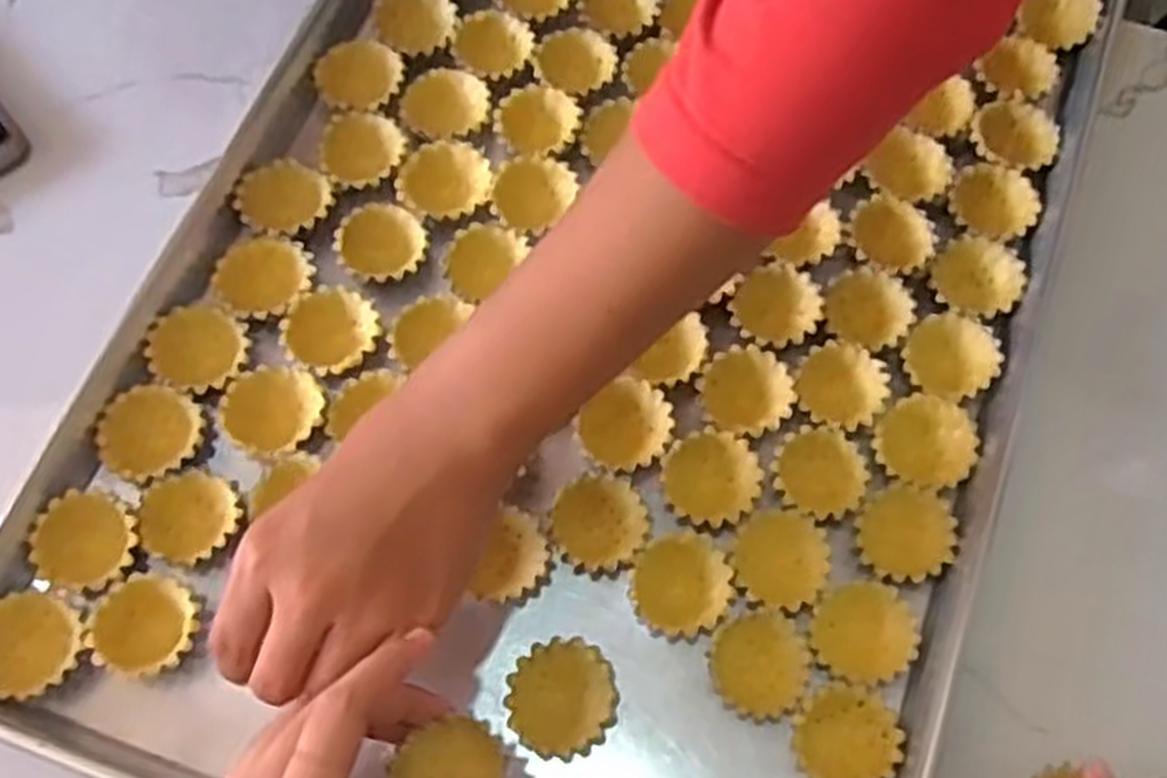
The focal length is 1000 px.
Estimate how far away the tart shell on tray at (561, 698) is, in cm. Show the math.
Opposite edges: (561, 639), (561, 761)
Real span ≈ 5.2 cm
Span in the image = 761 - 639 = 122 px
Distance from the camera = focal length * real span / span in the image = 1000 * 5.2 / 122 = 42.6 cm
